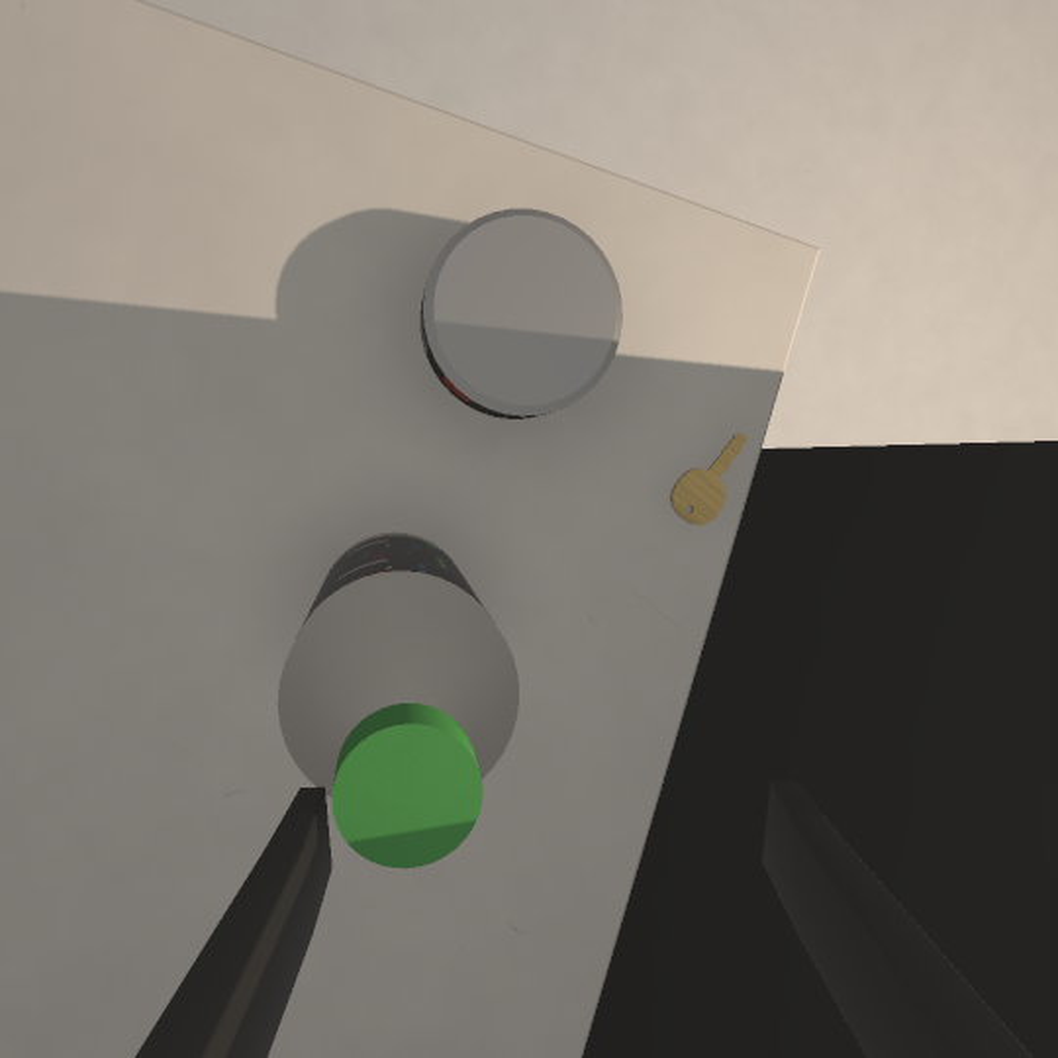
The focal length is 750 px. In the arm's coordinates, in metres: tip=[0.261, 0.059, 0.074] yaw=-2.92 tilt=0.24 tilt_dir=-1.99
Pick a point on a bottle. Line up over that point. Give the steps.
Bottle: pixel (384, 661)
Going straight down, the gripper lands at: (508, 736)
Offset right in the image ≈ -0.034 m
Offset up in the image ≈ 0.030 m
Image right, in the arm's axes = (cos(yaw), sin(yaw)) = (cos(-2.92), sin(-2.92)) = (-0.976, -0.220)
Image up, in the arm's axes = (-sin(yaw), cos(yaw)) = (0.220, -0.976)
Move = offset right × image right + offset up × image up = -0.034 × (-0.976, -0.220) + 0.030 × (0.220, -0.976) = (0.040, -0.022) m
Target = tip + move = (0.261, 0.059) + (0.040, -0.022) = (0.301, 0.037) m
Length of the move = √(0.040² + (-0.022)²) = 0.046 m
Lined up to begin with (within 0.02 m)? 0.046 ≥ 0.02, so no
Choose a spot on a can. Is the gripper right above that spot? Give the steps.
Can: pixel (520, 314)
Going straight down, the gripper lands at: (508, 736)
Offset right in the image ≈ 0.024 m
Offset up in the image ≈ 0.137 m
Image right, in the arm's axes = (cos(yaw), sin(yaw)) = (cos(-2.92), sin(-2.92)) = (-0.976, -0.220)
Image up, in the arm's axes = (-sin(yaw), cos(yaw)) = (0.220, -0.976)
Move = offset right × image right + offset up × image up = 0.024 × (-0.976, -0.220) + 0.137 × (0.220, -0.976) = (0.007, -0.139) m
Target = tip + move = (0.261, 0.059) + (0.007, -0.139) = (0.268, -0.080) m
Length of the move = √(0.007² + (-0.139)²) = 0.139 m
Lined up (within 0.02 m)? 0.139 ≥ 0.02, so no
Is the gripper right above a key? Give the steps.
Key: pixel (704, 486)
Going straight down, the gripper lands at: (508, 736)
Offset right in the image ≈ 0.120 m
Offset up in the image ≈ 0.063 m
Image right, in the arm's axes = (cos(yaw), sin(yaw)) = (cos(-2.92), sin(-2.92)) = (-0.976, -0.220)
Image up, in the arm's axes = (-sin(yaw), cos(yaw)) = (0.220, -0.976)
Move = offset right × image right + offset up × image up = 0.120 × (-0.976, -0.220) + 0.063 × (0.220, -0.976) = (-0.103, -0.088) m
Target = tip + move = (0.261, 0.059) + (-0.103, -0.088) = (0.158, -0.029) m
Length of the move = √((-0.103)² + (-0.088)²) = 0.135 m
Lined up (within 0.02 m)? 0.135 ≥ 0.02, so no
